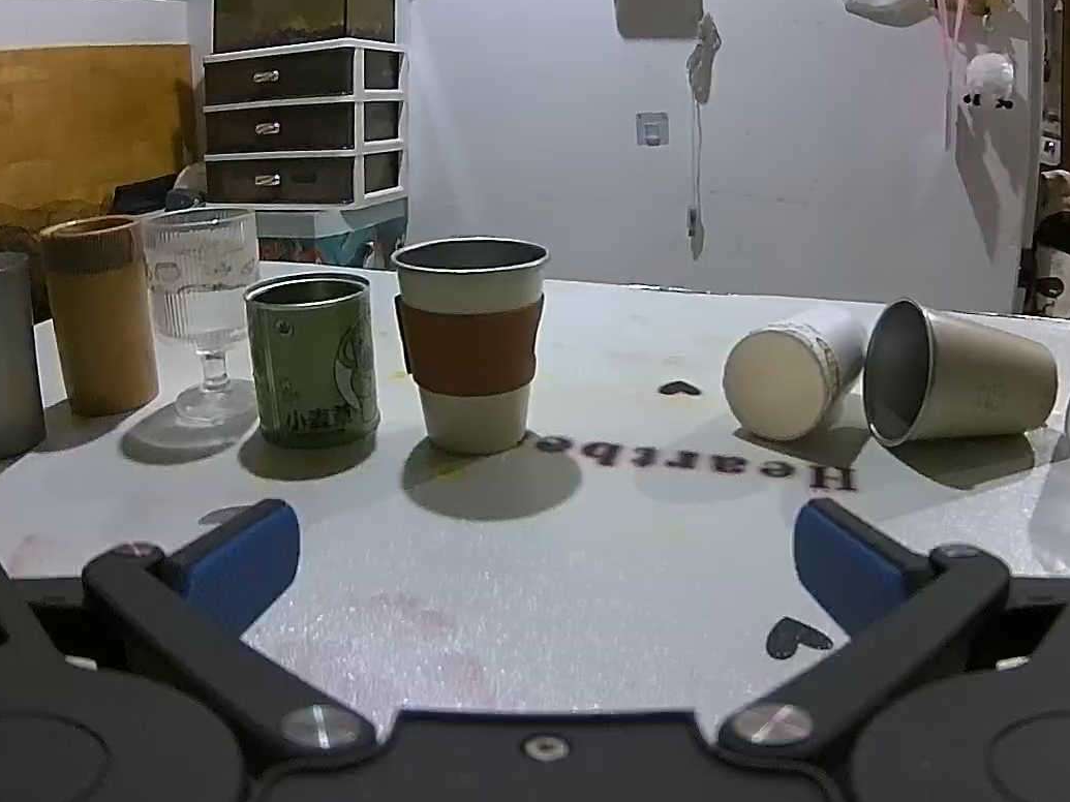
(1) When the brown cup near (91, 257) and the white cup near (476, 281) are slid together sideways, which edge of the white cup near (476, 281) makes contact, left or right?
Solution: left
(2) As the camera sees it, on which side, left or right, is the metal cup near (309, 322) free to be touched without a sideways swipe also catching the brown cup near (91, 257)?
Solution: right
(3) In which direction, right or left, would the metal cup near (309, 322) travel across the frame if it were brought toward the middle?
Solution: right
